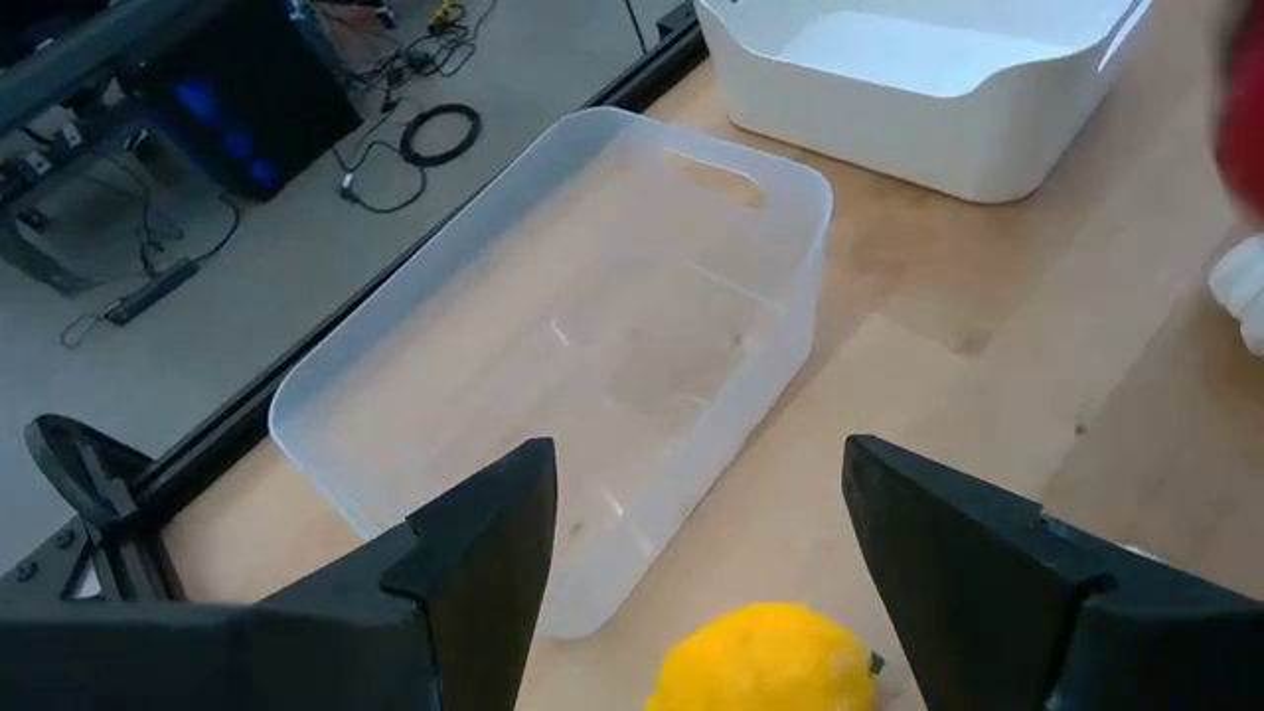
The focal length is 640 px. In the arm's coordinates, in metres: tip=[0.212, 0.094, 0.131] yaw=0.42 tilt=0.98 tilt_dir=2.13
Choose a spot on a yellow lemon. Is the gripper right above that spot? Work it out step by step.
Yellow lemon: pixel (769, 662)
Spot straight below the gripper: (743, 621)
Offset right in the picture ≈ 0.007 m
Offset up in the picture ≈ -0.012 m
Picture right, in the arm's axes = (cos(yaw), sin(yaw)) = (cos(0.42), sin(0.42)) = (0.913, 0.408)
Picture up, in the arm's axes = (-sin(yaw), cos(yaw)) = (-0.408, 0.913)
Move = offset right · picture right + offset up · picture up = 0.007 · (0.913, 0.408) + (-0.012) · (-0.408, 0.913) = (0.011, -0.008) m
Target = tip + move = (0.212, 0.094) + (0.011, -0.008) = (0.223, 0.086) m
Length of the move = √(0.011² + (-0.008)²) = 0.014 m
Lined up (within 0.02 m)? 0.014 < 0.02, so yes
